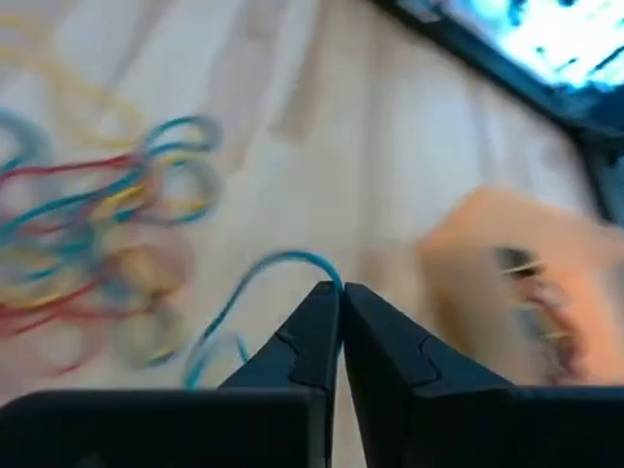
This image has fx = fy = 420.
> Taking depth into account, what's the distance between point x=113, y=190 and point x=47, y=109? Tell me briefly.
The real-world distance between point x=113, y=190 and point x=47, y=109 is approximately 5.8 centimetres.
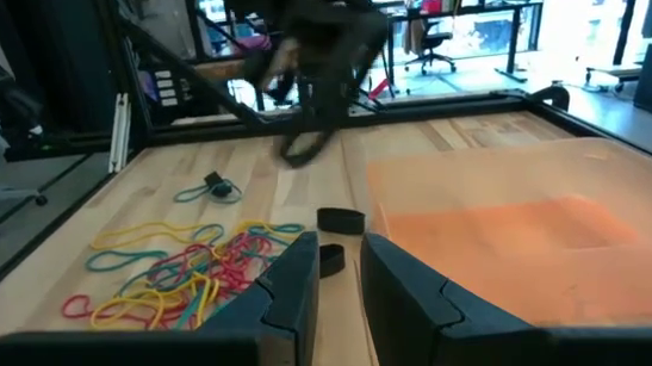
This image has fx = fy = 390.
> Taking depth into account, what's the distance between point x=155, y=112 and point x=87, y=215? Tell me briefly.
The real-world distance between point x=155, y=112 and point x=87, y=215 is approximately 31.5 centimetres.
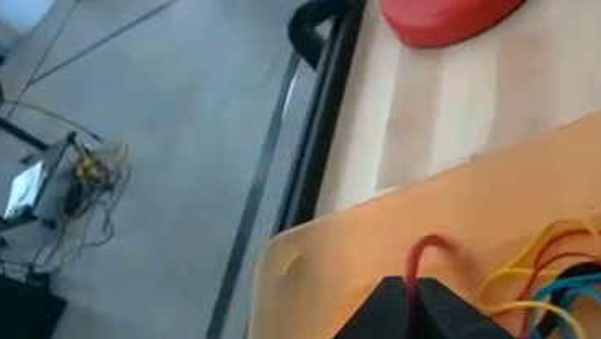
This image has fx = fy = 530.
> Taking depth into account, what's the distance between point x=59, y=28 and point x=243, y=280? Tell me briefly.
The real-world distance between point x=59, y=28 and point x=243, y=280 is approximately 408.5 centimetres.
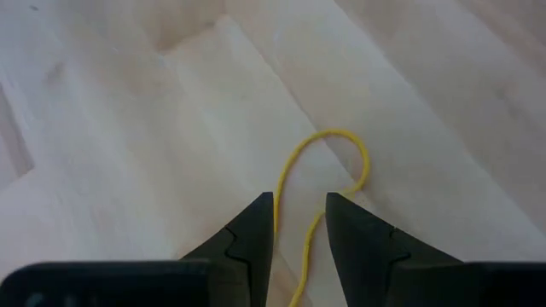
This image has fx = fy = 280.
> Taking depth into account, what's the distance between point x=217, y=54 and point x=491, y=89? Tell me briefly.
The real-world distance between point x=217, y=54 and point x=491, y=89 is approximately 12.7 centimetres.
